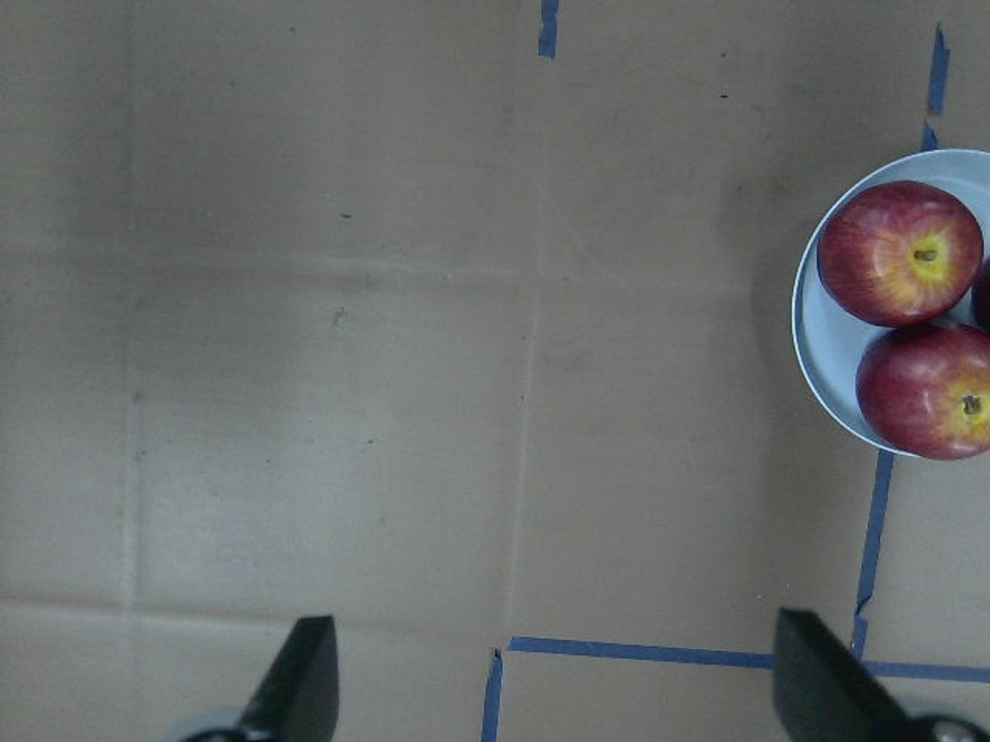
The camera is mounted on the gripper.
- How far is the plate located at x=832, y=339 from the end of the gripper fingers?
- 0.345 m
- Lateral offset direction of the streaky red-orange apple located at x=902, y=248 relative to the TCP: left or right?
- right
- How far must the jaws travel forward to reach the level of the streaky red-orange apple located at x=902, y=248?
- 0.222 m
- Is it an upward or downward move in the gripper's image to point at the streaky red-orange apple located at x=902, y=248?
- up
